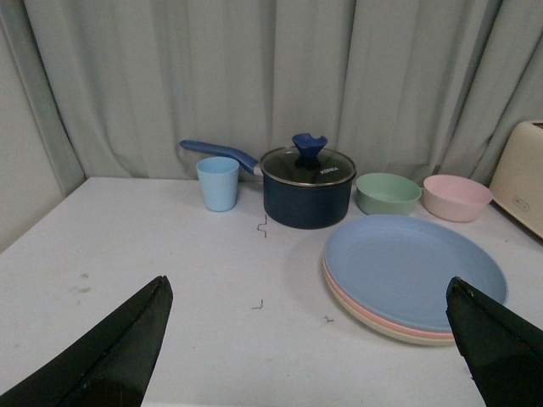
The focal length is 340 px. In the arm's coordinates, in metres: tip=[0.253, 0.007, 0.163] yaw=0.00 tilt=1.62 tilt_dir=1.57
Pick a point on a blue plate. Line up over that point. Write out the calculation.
Blue plate: pixel (394, 263)
Spot straight below the gripper: below the picture
Offset right in the picture ≈ 0.181 m
Offset up in the picture ≈ 0.317 m
Picture right, in the arm's axes = (cos(yaw), sin(yaw)) = (cos(0.00), sin(0.00)) = (1.000, 0.000)
Picture up, in the arm's axes = (-sin(yaw), cos(yaw)) = (0.000, 1.000)
Move = offset right · picture right + offset up · picture up = 0.181 · (1.000, 0.000) + 0.317 · (0.000, 1.000) = (0.181, 0.317) m
Target = tip + move = (0.253, 0.007) + (0.181, 0.317) = (0.434, 0.324) m
Distance to move = √(0.181² + 0.317²) = 0.365 m
Already lined up (within 0.02 m)? 0.365 ≥ 0.02, so no
